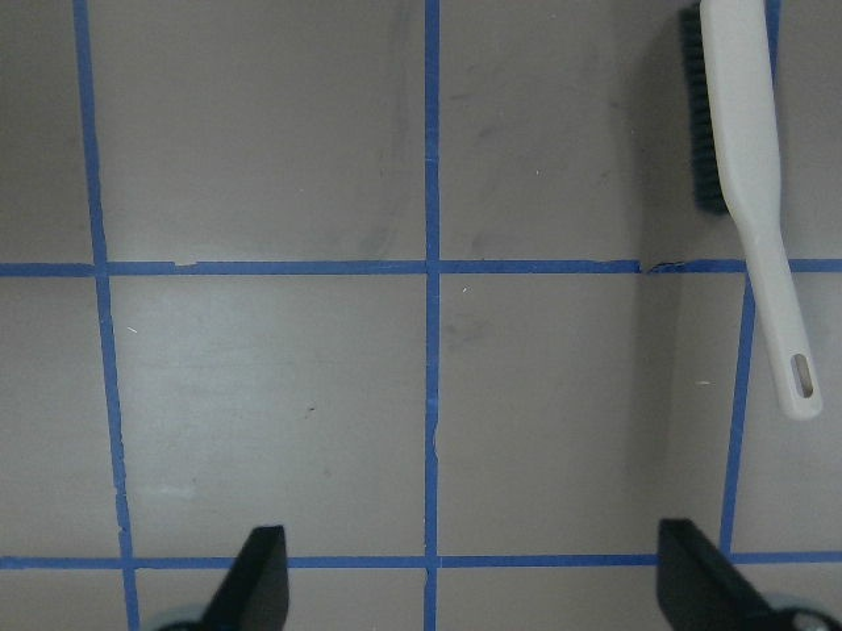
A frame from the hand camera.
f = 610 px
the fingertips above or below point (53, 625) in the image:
above
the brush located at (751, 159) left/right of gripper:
right
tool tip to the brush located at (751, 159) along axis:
242 mm
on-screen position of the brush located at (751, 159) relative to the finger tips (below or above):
above
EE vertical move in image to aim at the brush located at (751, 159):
up
